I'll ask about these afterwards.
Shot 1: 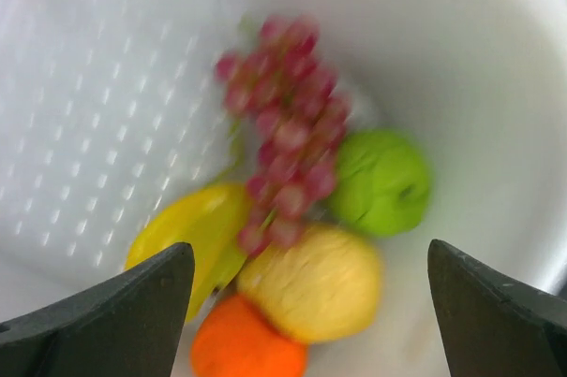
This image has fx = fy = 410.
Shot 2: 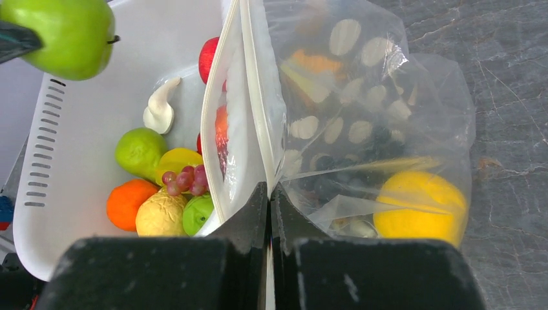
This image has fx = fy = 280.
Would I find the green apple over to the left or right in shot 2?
Left.
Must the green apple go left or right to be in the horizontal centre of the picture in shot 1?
Left.
